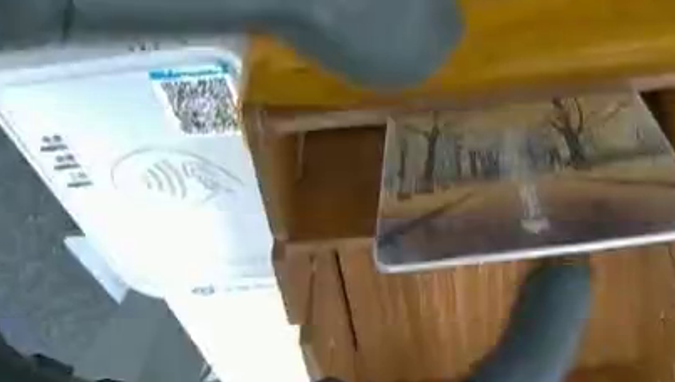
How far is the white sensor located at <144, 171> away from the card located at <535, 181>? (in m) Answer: Best guess: 0.145 m.
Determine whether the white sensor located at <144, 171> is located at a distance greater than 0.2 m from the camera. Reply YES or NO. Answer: YES
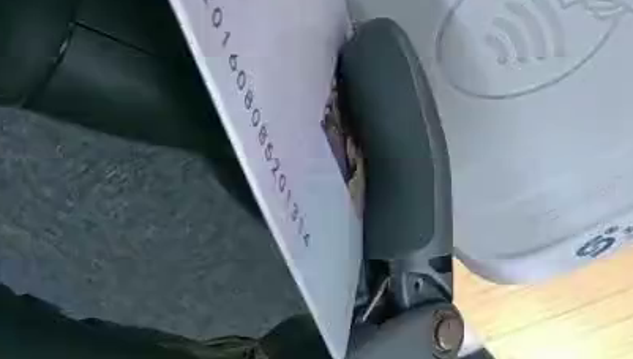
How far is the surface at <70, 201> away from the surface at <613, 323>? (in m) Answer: Best guess: 1.148 m.
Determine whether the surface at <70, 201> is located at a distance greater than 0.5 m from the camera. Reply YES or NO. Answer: YES
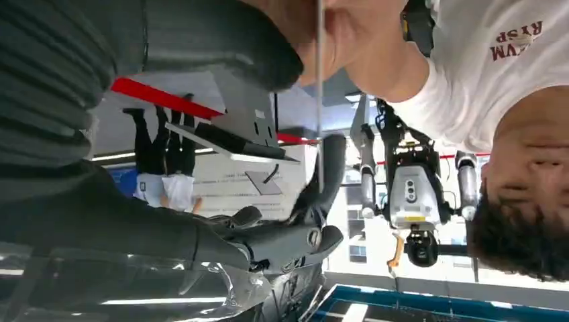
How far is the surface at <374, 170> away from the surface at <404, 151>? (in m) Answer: Best guess: 0.231 m.
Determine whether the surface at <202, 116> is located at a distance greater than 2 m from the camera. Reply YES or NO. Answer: NO
